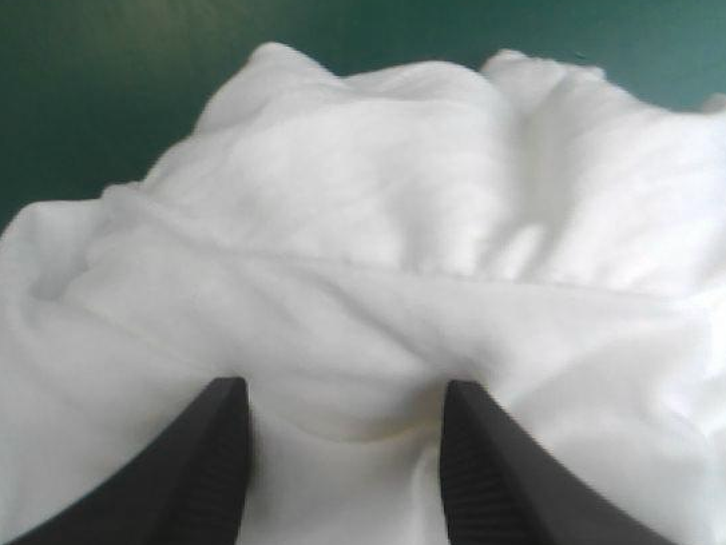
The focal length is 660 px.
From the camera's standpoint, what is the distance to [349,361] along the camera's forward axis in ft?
0.392

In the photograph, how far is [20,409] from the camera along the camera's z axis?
0.120 metres

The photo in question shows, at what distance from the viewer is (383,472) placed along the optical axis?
12.6cm

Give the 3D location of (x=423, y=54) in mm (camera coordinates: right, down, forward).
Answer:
(14, -52, 156)

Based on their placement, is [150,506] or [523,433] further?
[523,433]

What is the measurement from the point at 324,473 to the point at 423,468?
0.019 metres

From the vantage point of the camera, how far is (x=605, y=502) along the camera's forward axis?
0.083 metres

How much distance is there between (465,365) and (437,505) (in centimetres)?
2.8

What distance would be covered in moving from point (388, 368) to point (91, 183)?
0.296 feet

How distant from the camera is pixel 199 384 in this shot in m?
0.120

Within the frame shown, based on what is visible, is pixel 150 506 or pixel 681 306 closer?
pixel 150 506

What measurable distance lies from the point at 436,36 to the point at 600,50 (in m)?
0.038

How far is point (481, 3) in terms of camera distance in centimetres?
15.5

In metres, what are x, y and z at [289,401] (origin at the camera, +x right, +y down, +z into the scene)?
(-0.014, 0.024, 0.123)

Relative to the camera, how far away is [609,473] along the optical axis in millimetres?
122

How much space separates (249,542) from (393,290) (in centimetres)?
5.6

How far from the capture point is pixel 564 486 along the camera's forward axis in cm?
8.6

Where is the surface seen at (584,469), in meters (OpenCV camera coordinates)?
(0.040, 0.036, 0.123)

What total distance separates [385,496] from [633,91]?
10.7 cm

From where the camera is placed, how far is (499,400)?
0.402ft

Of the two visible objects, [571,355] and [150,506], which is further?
[571,355]
